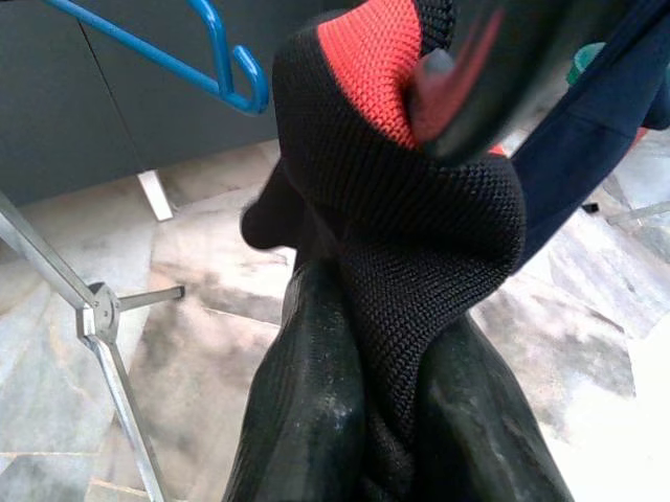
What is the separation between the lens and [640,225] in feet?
3.407

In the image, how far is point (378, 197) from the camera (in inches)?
2.38

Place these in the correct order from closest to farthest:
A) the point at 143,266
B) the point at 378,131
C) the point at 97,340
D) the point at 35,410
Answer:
the point at 378,131, the point at 97,340, the point at 35,410, the point at 143,266

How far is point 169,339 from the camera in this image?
32.36 inches

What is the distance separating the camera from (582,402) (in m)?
0.775

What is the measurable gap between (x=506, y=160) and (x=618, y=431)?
2.940 feet

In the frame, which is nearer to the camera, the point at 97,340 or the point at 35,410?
the point at 97,340

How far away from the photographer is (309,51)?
0.063 meters

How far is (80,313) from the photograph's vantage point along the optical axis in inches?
19.30

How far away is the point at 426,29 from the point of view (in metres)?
0.062

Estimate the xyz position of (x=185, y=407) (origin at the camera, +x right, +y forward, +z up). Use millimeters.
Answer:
(-272, 742, -278)

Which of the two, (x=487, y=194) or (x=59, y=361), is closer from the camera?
(x=487, y=194)

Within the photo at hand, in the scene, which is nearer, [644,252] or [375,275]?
[375,275]

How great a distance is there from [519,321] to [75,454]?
0.849 metres

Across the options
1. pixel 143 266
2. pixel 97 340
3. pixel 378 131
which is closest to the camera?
pixel 378 131

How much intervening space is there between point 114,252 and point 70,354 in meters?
0.242

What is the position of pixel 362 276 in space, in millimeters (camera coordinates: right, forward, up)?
(3, 64, -4)

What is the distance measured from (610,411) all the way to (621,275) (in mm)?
330

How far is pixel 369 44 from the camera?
6.1cm

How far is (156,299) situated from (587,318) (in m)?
0.854

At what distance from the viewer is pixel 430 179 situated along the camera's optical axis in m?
0.059

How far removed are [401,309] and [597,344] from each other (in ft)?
3.124

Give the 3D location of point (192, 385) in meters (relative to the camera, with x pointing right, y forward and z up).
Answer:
(-0.270, 0.766, -0.247)
